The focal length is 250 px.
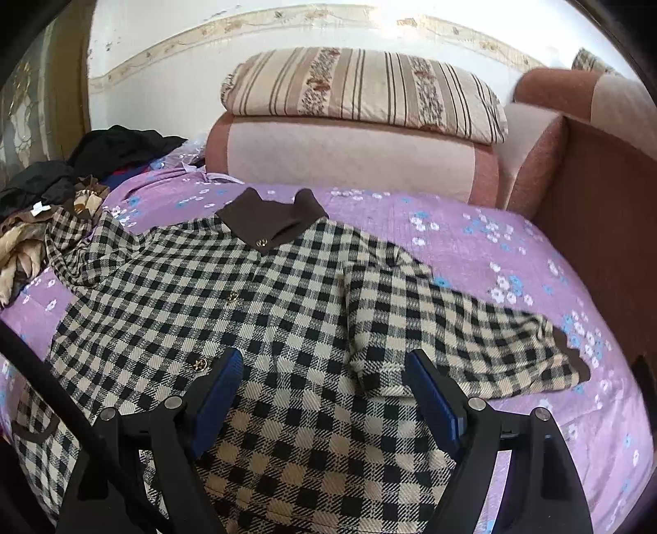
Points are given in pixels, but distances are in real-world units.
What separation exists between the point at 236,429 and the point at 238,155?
1.997ft

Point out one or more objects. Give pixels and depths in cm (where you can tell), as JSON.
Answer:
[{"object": "purple floral bedsheet", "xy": [472, 242], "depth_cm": 37.7}, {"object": "black-and-cream checked shirt", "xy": [254, 312], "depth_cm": 24.2}, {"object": "striped pillow", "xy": [361, 90], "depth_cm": 45.5}, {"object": "brown cuff", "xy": [573, 353]}, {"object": "pink bolster", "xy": [349, 160], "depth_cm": 53.5}]

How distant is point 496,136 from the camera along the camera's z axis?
0.446 metres

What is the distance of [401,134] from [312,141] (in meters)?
0.209

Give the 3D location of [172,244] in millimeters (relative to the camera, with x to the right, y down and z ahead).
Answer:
(-232, -58, 330)

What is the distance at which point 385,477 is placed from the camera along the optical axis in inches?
4.82

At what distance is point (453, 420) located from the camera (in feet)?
0.214

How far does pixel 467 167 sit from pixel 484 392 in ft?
1.847

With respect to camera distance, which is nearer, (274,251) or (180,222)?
(274,251)

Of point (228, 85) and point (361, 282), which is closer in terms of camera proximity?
point (361, 282)

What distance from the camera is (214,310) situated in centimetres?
24.2

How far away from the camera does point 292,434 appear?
5.96 inches

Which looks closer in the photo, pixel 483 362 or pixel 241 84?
pixel 483 362

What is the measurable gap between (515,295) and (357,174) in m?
0.427

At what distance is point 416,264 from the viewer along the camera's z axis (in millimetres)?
312

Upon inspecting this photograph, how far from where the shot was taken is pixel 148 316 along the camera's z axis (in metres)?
0.227

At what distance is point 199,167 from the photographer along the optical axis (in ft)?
1.975

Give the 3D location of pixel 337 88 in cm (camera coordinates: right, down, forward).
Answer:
(2.9, -44.8, 45.7)
